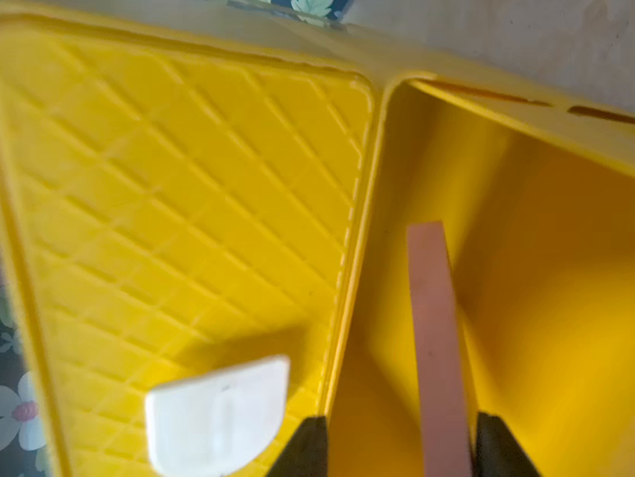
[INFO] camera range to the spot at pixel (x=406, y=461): 19.8 cm
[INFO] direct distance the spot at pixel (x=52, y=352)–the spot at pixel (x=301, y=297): 5.6 cm
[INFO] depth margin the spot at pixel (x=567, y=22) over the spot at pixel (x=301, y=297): 7.0 cm
